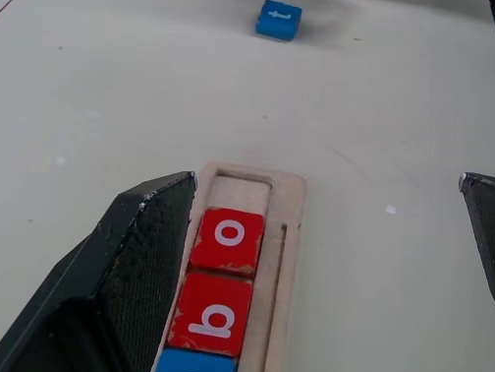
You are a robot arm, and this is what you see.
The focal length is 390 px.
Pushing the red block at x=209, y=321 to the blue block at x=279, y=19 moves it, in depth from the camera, farther
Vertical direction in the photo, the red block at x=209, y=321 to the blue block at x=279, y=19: up.
